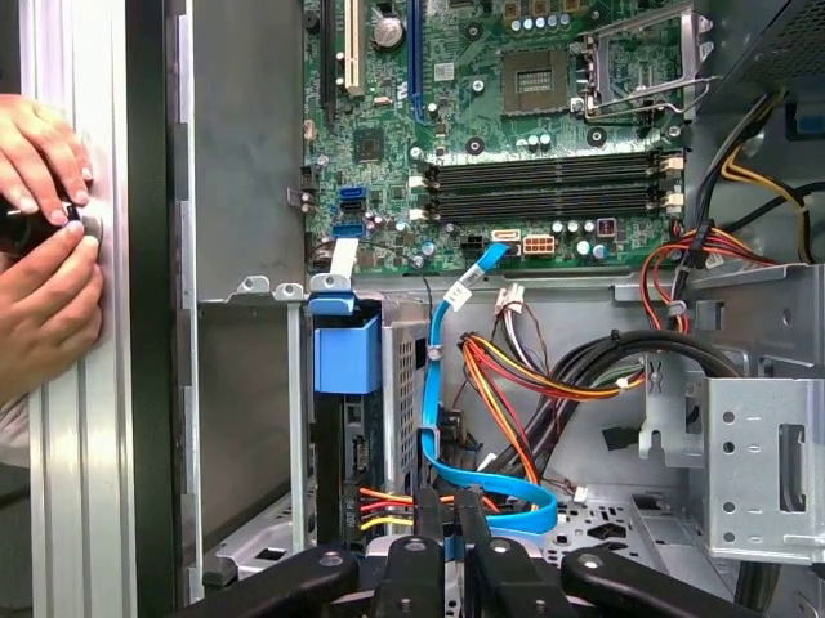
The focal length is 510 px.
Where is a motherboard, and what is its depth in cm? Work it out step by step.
Location: (454, 140)
Opposite edges: (304, 137), (683, 137)
Apparent size = 683 - 304 = 379 px
Physical size ~ 24.6 cm
Distance = focal length * physical size / apparent size = 510 * 24.6 / 379 = 33.1 cm
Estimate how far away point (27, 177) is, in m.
0.384
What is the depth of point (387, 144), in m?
0.349
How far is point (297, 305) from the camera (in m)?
0.214
